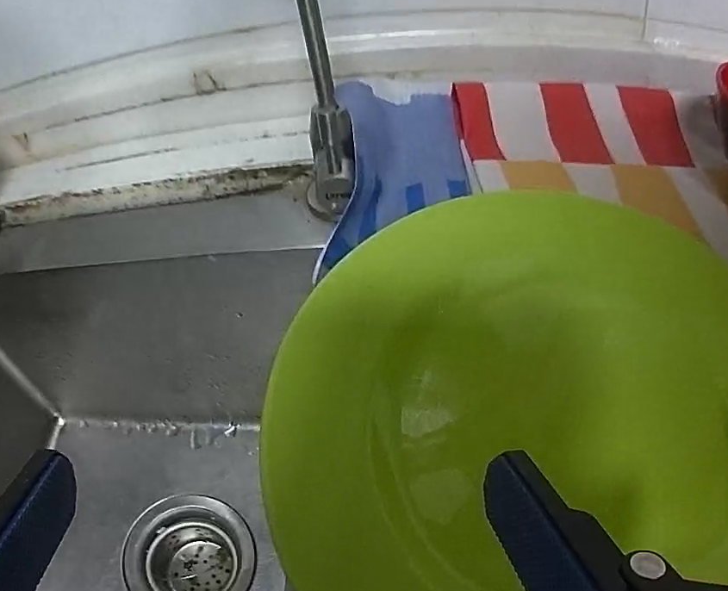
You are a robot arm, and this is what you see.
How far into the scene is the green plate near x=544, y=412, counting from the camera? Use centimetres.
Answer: Around 16.9 cm
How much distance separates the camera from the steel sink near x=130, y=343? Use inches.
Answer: Around 12.5 in
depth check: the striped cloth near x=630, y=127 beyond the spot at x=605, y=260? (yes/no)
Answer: Yes
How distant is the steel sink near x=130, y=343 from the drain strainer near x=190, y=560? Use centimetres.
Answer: Around 16.5 cm
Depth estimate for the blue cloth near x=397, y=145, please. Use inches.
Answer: Around 10.8 in
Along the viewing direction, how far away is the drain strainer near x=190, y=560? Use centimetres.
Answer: Around 33.3 cm
